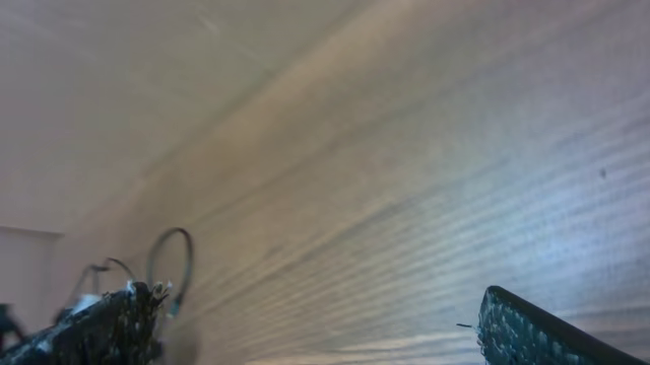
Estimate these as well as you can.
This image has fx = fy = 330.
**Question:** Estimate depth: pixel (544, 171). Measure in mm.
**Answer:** approx. 251 mm

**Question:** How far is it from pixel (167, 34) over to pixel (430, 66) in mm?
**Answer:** approx. 319 mm

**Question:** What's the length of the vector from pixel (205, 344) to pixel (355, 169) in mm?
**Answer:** approx. 311 mm

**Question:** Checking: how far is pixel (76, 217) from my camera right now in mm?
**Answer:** approx. 801 mm

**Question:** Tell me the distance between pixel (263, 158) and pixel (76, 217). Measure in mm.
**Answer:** approx. 635 mm

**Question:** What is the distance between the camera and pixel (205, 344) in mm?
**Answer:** approx. 438 mm

